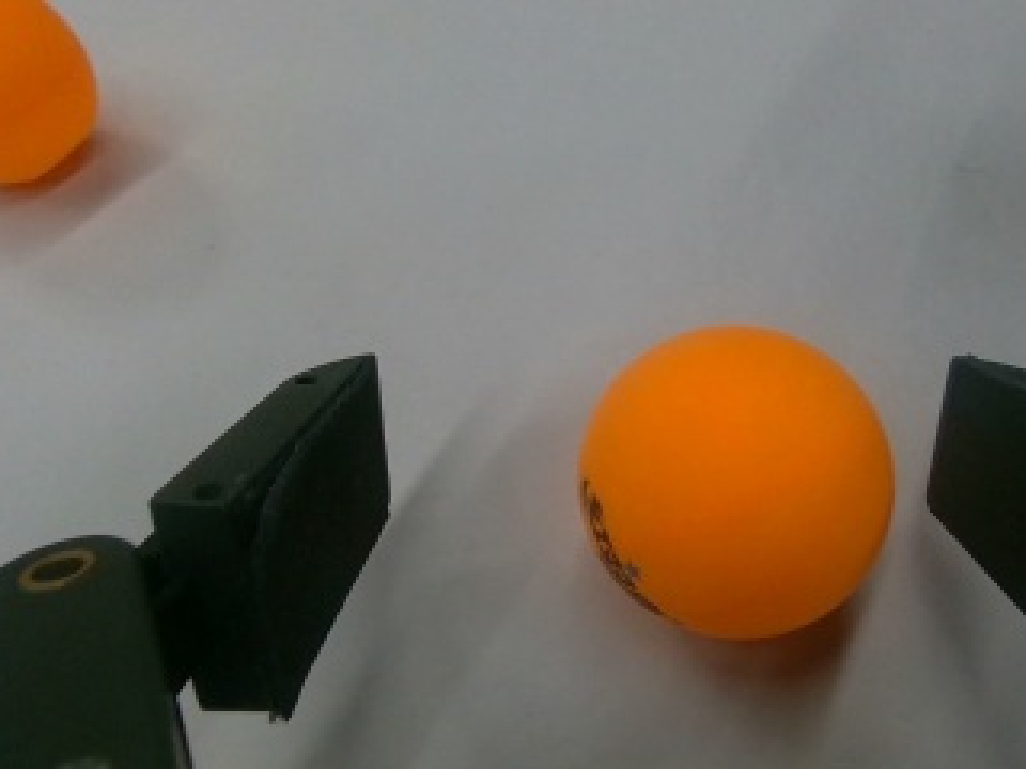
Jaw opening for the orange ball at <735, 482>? 1.4in
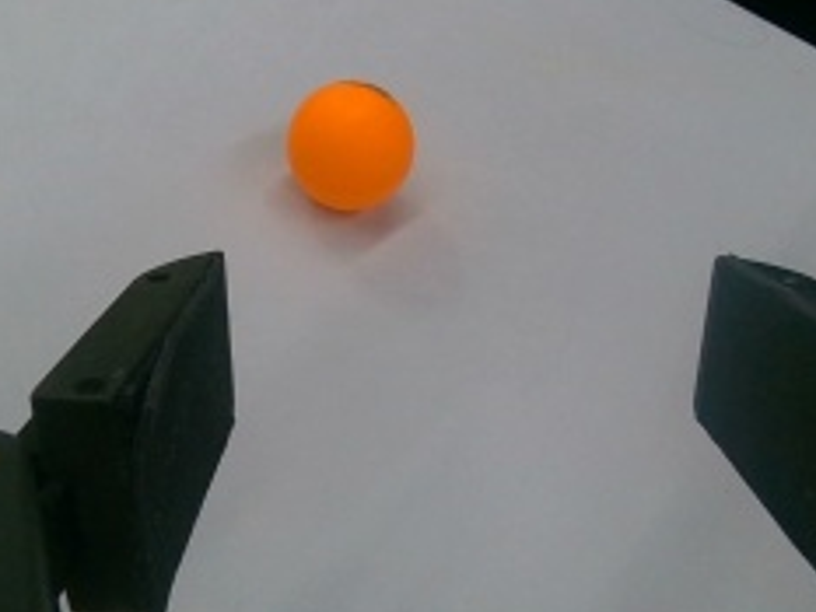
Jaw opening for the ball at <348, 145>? 1.6in
